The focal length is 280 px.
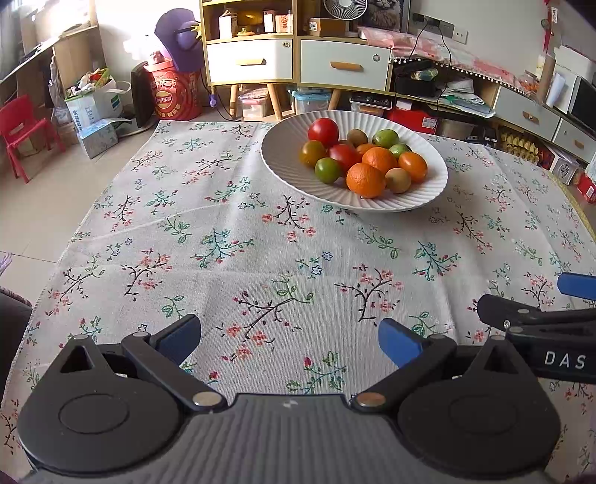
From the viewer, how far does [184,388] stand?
6.3cm

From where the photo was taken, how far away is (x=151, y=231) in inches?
10.28

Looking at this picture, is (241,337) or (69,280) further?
(69,280)

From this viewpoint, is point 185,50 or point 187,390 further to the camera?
point 185,50

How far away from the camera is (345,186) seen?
282mm

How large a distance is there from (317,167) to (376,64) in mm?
962

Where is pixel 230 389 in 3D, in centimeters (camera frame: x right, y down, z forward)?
(-4.0, 9.1, 16.9)

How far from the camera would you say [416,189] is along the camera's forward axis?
0.258 metres

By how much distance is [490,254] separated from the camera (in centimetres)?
23.8

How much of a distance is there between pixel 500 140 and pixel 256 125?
1328 mm

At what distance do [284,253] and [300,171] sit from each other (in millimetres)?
97

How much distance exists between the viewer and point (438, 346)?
8.5cm

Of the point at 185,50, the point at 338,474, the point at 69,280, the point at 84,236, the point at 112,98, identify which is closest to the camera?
the point at 338,474

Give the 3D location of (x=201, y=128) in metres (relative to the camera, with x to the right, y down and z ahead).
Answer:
(-0.147, -0.211, 0.414)

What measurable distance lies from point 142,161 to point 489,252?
464mm

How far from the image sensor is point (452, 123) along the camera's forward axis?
1032 mm

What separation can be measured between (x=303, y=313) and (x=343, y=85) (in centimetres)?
109.7

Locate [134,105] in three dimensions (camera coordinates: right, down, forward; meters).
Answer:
(-0.732, -0.708, 1.023)

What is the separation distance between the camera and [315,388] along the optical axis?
170 mm

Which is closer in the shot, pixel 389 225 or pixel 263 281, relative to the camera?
pixel 263 281

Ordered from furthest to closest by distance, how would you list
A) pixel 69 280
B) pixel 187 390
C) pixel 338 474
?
pixel 69 280, pixel 187 390, pixel 338 474

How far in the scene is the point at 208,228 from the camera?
26.3 centimetres

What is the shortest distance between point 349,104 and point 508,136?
851mm
